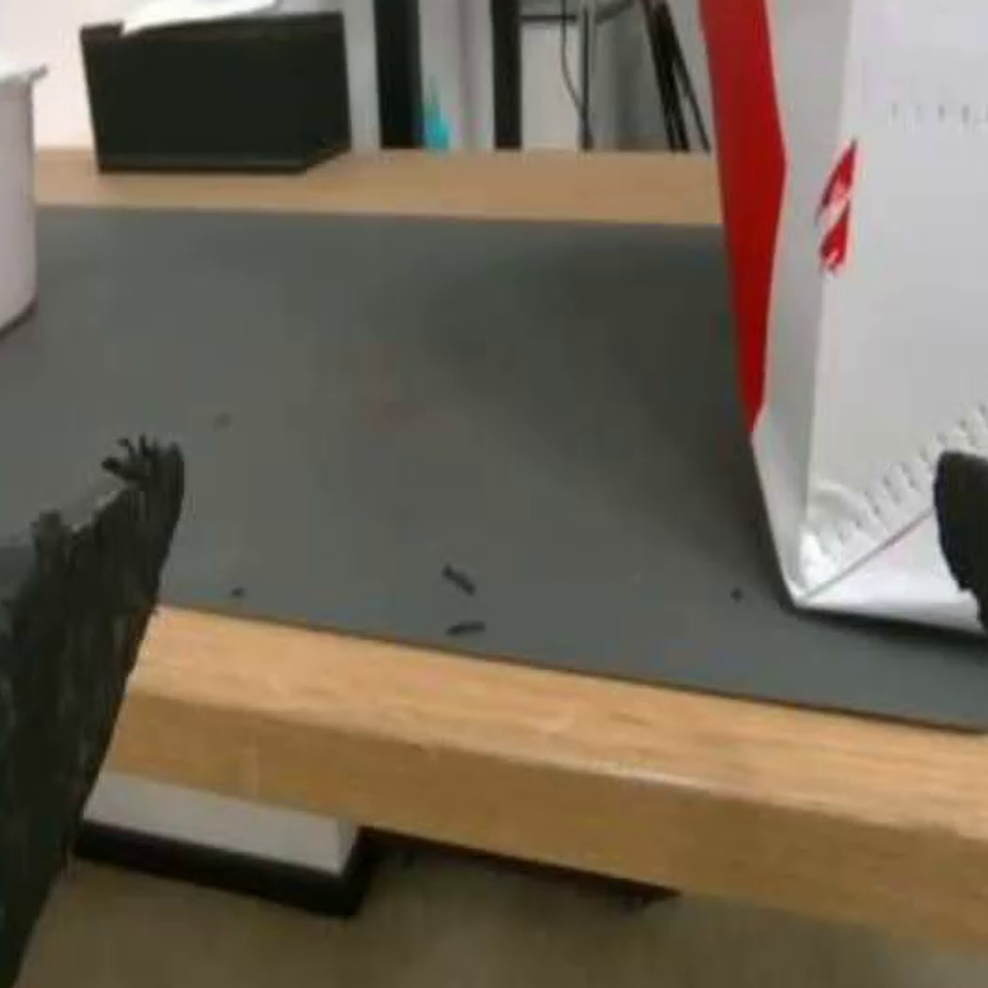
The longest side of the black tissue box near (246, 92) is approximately 8.9 in.
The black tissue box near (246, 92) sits 30.2 in from the camera.
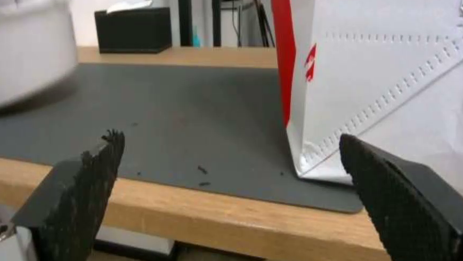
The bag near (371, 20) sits 7.7 in from the camera.
